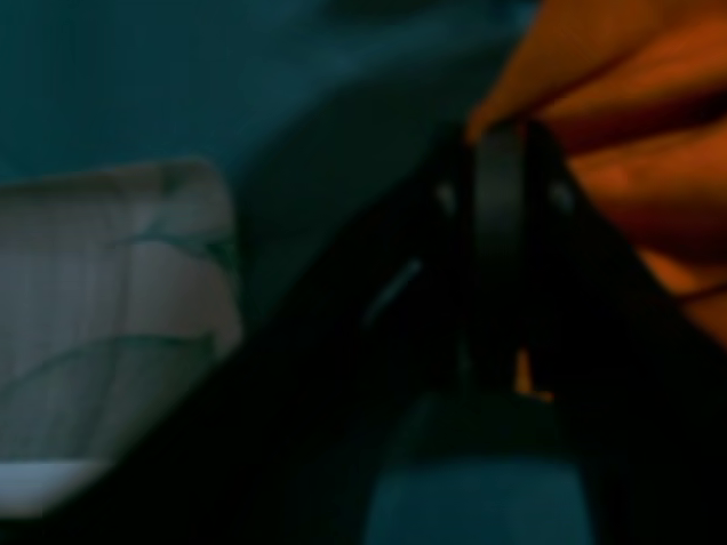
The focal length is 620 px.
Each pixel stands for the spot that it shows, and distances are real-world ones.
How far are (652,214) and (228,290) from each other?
0.125m

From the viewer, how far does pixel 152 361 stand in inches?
8.19

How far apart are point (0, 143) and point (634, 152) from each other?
20.9 centimetres

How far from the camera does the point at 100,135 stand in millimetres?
221

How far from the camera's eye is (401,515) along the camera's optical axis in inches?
6.95

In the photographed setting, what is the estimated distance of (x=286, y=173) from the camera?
0.639 feet

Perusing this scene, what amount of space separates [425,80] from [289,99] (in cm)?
4.4

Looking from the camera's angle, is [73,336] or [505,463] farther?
[73,336]

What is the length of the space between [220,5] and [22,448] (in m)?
0.153

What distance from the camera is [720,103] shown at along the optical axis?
0.135 meters

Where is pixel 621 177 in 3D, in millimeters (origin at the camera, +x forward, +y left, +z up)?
(139, -61, 23)

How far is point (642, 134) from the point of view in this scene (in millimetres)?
141

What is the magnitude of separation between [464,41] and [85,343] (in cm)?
15.0

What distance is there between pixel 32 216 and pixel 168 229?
5.1 centimetres

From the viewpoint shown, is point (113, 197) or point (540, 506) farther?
point (113, 197)

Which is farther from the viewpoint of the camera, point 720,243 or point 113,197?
point 113,197

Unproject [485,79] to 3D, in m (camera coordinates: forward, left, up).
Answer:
(0.171, -0.035, 0.055)

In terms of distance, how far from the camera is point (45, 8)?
234mm

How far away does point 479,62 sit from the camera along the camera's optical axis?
0.172 meters

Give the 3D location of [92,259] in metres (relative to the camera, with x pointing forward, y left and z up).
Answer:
(0.218, 0.083, 0.005)

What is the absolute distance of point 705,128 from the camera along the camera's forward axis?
136 millimetres
